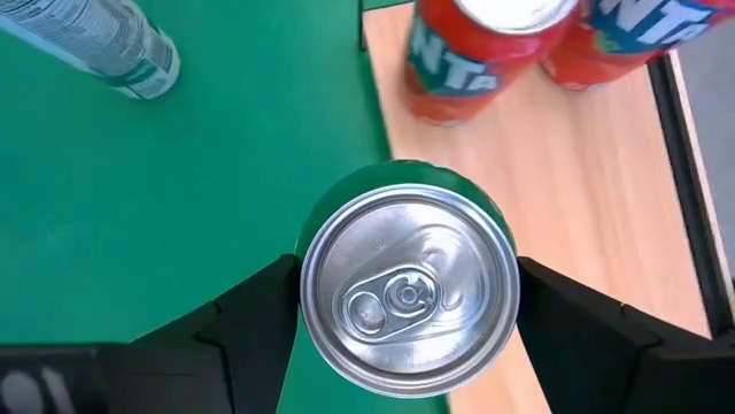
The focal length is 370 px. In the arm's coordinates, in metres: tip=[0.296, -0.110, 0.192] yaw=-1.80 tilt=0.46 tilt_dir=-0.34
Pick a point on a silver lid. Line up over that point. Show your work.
Silver lid: at (408, 291)
Spot straight below the gripper: (410, 272)
Offset right in the image ≈ -0.002 m
Offset up in the image ≈ -0.004 m
Image right, in the arm's axes = (cos(yaw), sin(yaw)) = (cos(-1.80), sin(-1.80)) = (-0.227, -0.974)
Image up, in the arm's axes = (-sin(yaw), cos(yaw)) = (0.974, -0.227)
Move = offset right × image right + offset up × image up = -0.002 × (-0.227, -0.974) + (-0.004) × (0.974, -0.227) = (-0.003, 0.003) m
Target = tip + move = (0.296, -0.110) + (-0.003, 0.003) = (0.293, -0.107) m
Length of the move = √((-0.003)² + 0.003²) = 0.004 m
Lined up before the move (within 0.02 m)? 0.004 < 0.02, so yes
